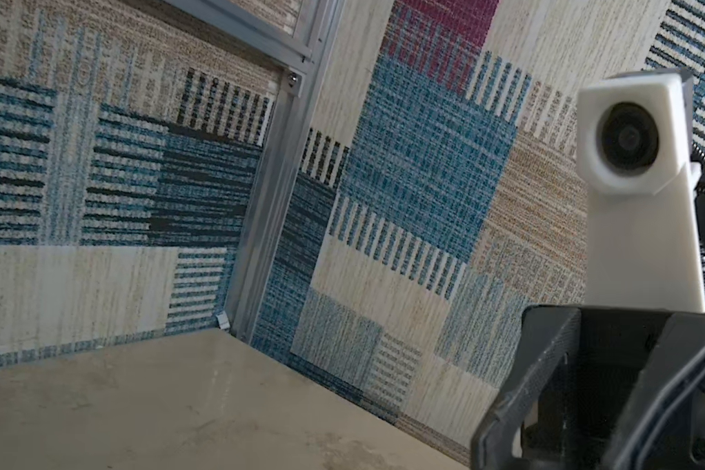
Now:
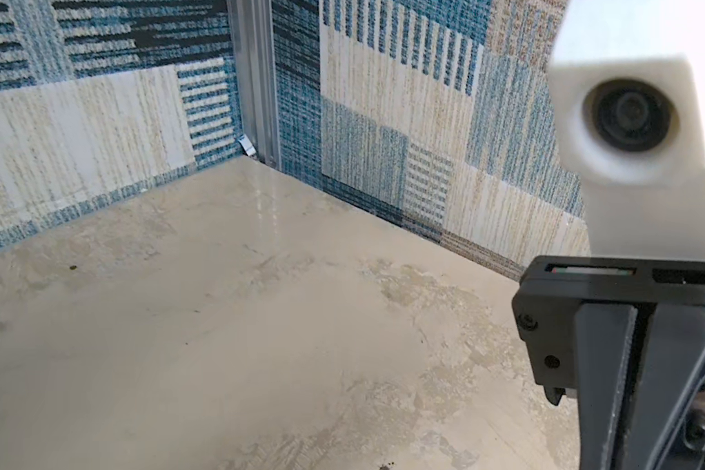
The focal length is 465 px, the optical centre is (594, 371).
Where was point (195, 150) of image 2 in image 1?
[169, 318]
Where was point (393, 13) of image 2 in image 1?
[392, 233]
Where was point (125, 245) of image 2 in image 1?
[56, 394]
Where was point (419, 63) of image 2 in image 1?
[407, 271]
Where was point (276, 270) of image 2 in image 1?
[214, 434]
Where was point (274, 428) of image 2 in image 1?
out of view
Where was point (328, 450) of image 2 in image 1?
out of view
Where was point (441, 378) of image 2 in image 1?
out of view
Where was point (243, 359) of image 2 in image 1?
out of view
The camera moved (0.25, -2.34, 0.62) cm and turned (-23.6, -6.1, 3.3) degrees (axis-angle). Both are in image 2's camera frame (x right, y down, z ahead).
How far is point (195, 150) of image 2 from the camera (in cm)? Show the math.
Same point in image 1: (169, 318)
Lens distortion: small, but non-square pixels can throw off triangulation
Depth: about 61.7 cm
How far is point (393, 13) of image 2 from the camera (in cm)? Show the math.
Same point in image 1: (392, 233)
Lens distortion: small, but non-square pixels can throw off triangulation
Depth: about 58.3 cm
